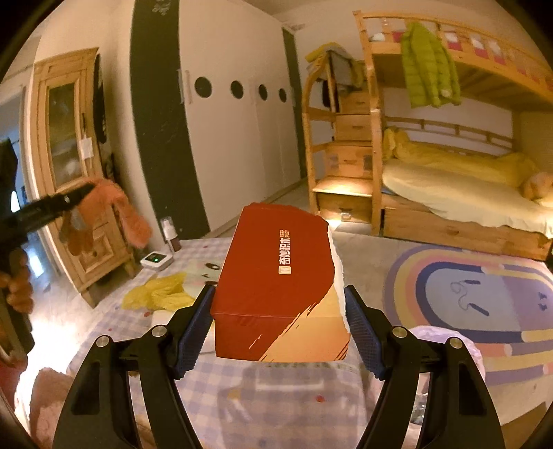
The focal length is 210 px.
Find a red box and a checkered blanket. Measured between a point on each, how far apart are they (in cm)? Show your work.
Red box: pixel (276, 269), depth ≈ 12.9 cm
Checkered blanket: pixel (276, 390), depth ≈ 19.3 cm
Difference in the image plane ≈ 15.1 cm
Depth difference = 19.3 − 12.9 = 6.4 cm
Straight-line distance = √(difference in the image plane² + depth difference²) = √(15.1² + 6.4²) = 16.4 cm
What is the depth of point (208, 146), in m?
1.33
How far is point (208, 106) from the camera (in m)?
1.24
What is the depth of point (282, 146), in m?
2.13
